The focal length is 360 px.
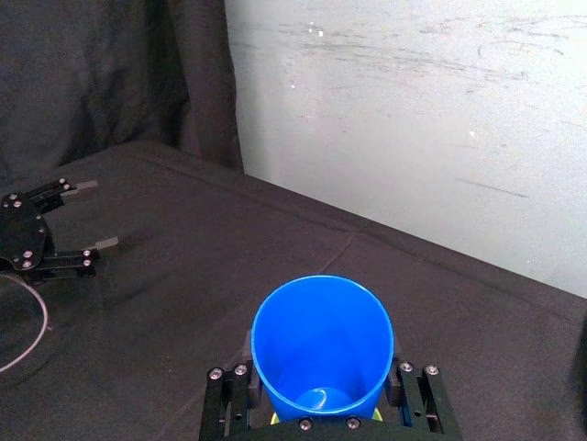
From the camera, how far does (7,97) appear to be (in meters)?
0.618

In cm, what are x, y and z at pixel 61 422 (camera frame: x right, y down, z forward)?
(-19.4, 16.1, 29.4)

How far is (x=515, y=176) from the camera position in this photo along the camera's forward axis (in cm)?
59.2

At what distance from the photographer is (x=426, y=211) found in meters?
0.740

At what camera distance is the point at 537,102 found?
52.3 centimetres

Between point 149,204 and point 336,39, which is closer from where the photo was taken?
point 149,204

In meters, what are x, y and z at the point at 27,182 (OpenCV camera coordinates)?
(-0.499, -0.081, 0.663)

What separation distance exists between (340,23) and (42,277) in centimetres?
63.2

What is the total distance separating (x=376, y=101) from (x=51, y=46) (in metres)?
0.588

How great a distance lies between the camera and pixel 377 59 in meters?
0.654

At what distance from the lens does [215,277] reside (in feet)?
1.385

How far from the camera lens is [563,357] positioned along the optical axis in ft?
1.020

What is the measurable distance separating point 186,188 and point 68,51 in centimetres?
33.5

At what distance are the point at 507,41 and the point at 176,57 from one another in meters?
0.606

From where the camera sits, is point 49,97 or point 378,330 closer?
point 378,330

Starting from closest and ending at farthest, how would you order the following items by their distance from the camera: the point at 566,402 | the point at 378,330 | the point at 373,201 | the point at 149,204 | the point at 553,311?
the point at 378,330 → the point at 566,402 → the point at 553,311 → the point at 149,204 → the point at 373,201

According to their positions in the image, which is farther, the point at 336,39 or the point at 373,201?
the point at 373,201

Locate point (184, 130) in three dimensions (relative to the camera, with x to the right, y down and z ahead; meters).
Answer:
(-0.258, -0.219, 0.827)

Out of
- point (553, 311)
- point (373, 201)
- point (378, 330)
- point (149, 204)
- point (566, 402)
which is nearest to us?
point (378, 330)

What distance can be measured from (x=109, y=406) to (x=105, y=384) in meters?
0.024

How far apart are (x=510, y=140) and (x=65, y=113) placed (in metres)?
0.786

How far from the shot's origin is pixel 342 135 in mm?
787

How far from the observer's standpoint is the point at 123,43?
2.222ft
